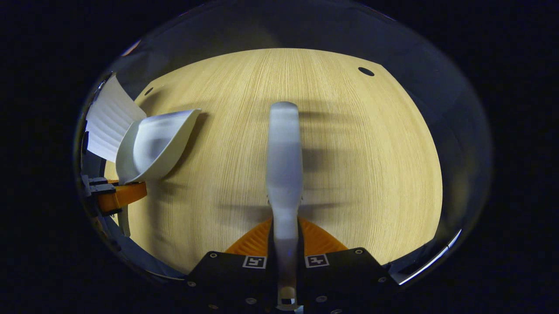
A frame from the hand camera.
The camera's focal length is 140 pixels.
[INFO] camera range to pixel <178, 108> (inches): 9.3
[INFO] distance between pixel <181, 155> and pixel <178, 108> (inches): 5.8
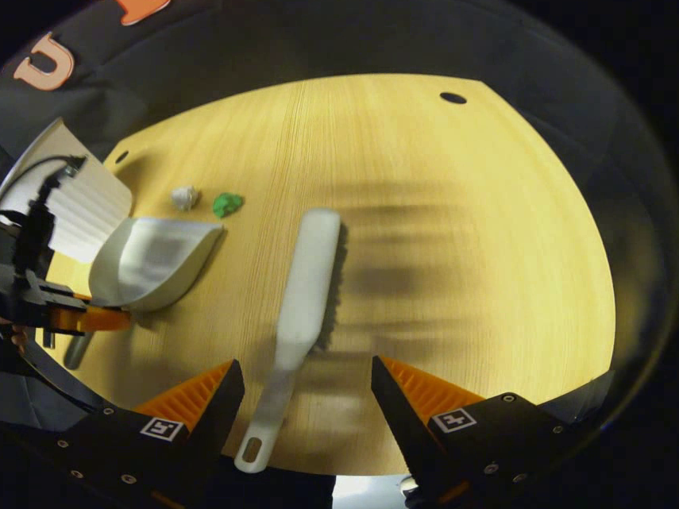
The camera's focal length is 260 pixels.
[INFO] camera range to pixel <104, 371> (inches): 8.1
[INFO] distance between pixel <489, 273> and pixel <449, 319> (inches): 2.7
